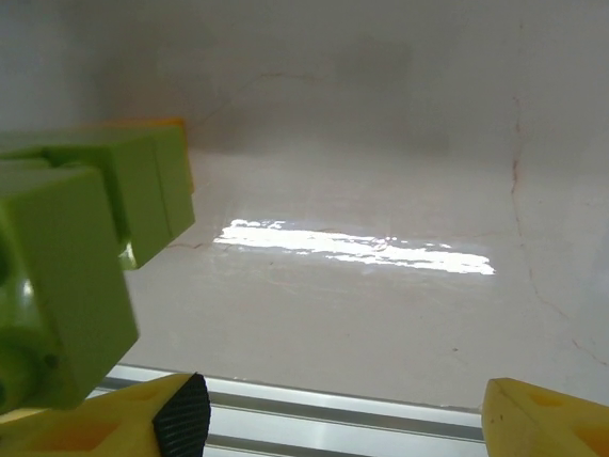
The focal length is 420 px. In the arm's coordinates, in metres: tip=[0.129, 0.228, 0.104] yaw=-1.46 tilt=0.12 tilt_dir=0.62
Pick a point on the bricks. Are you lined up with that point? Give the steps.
Bricks: pixel (64, 278)
Spot straight below the gripper: (357, 246)
Offset right in the picture ~ -0.049 m
Offset up in the picture ~ 0.034 m (as if seen from straight overhead; perspective puts the point's pixel below the landing spot)
Picture right, in the arm's axes = (cos(yaw), sin(yaw)) = (cos(-1.46), sin(-1.46)) = (0.111, -0.994)
Picture up, in the arm's axes = (-sin(yaw), cos(yaw)) = (0.994, 0.111)
Move = offset right * picture right + offset up * picture up = -0.049 * (0.111, -0.994) + 0.034 * (0.994, 0.111) = (0.028, 0.052) m
Goal = tip + move = (0.129, 0.228) + (0.028, 0.052) = (0.157, 0.280) m
Length of the move = sqrt(0.028**2 + 0.052**2) = 0.059 m
Lined up (within 0.02 m)? 0.059 >= 0.02, so no
